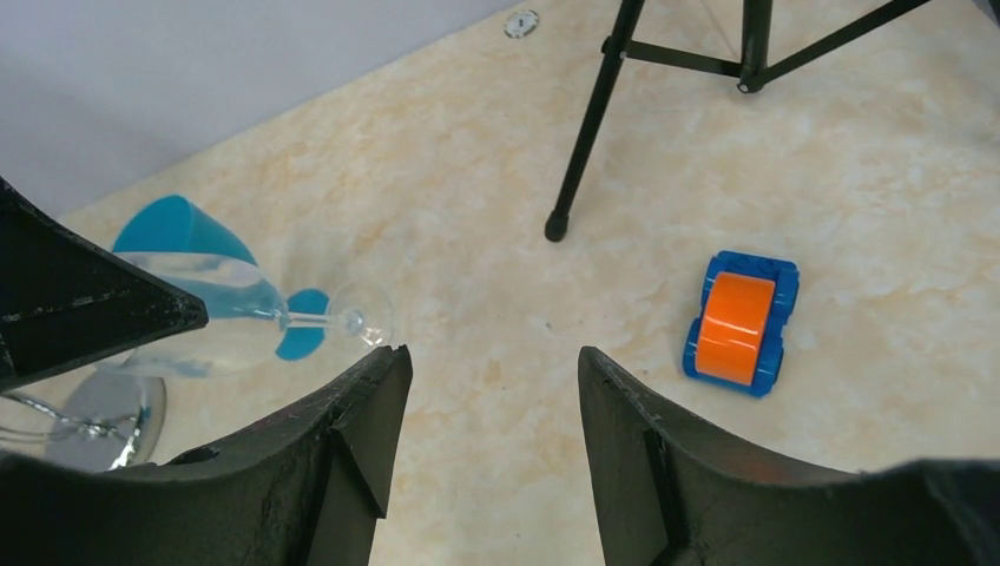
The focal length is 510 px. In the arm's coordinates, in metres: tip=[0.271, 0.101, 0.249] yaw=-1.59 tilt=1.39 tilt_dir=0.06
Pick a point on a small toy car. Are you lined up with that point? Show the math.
Small toy car: pixel (734, 350)
Going straight down, the gripper lands at: (628, 476)
Gap right in the picture ≈ 0.077 m
Gap up in the picture ≈ 0.053 m
Picture right, in the arm's axes = (cos(yaw), sin(yaw)) = (cos(-1.59), sin(-1.59)) = (-0.019, -1.000)
Picture up, in the arm's axes = (-sin(yaw), cos(yaw)) = (1.000, -0.019)
Move = gap right × picture right + gap up × picture up = 0.077 × (-0.019, -1.000) + 0.053 × (1.000, -0.019) = (0.052, -0.078) m
Target = tip + move = (0.271, 0.101) + (0.052, -0.078) = (0.323, 0.023) m
Length of the move = √(0.052² + (-0.078)²) = 0.094 m
Lined up (within 0.02 m)? 0.094 ≥ 0.02, so no
